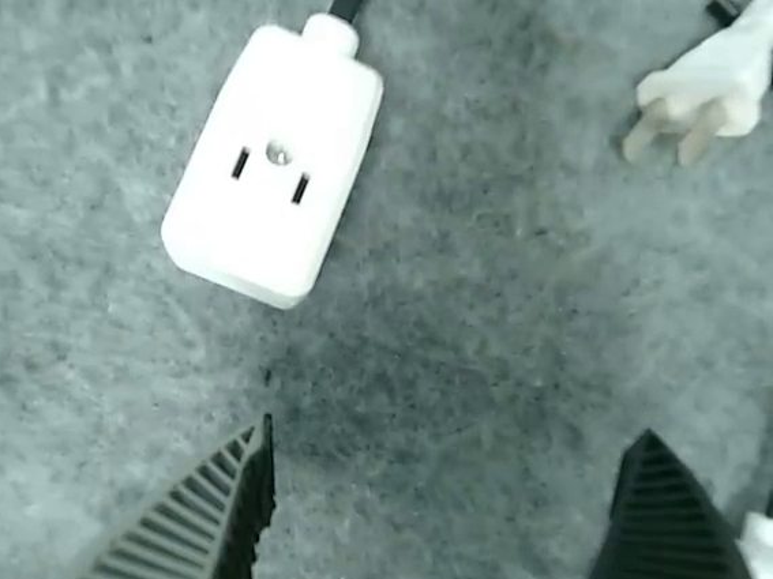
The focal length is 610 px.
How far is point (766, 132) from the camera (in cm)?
14.7
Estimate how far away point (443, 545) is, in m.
0.141
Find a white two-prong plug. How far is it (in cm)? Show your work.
Pixel: (698, 96)
Endpoints: (682, 56), (739, 136)
Span in the image = sqrt((739 - 682)**2 + (136 - 56)**2) = 98 px
Actual span ~ 2.1 cm
Distance = focal length * actual span / span in the image = 610 * 2.1 / 98 = 13.1 cm
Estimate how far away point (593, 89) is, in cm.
14.2
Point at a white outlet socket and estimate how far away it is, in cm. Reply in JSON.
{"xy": [270, 164], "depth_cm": 11.3}
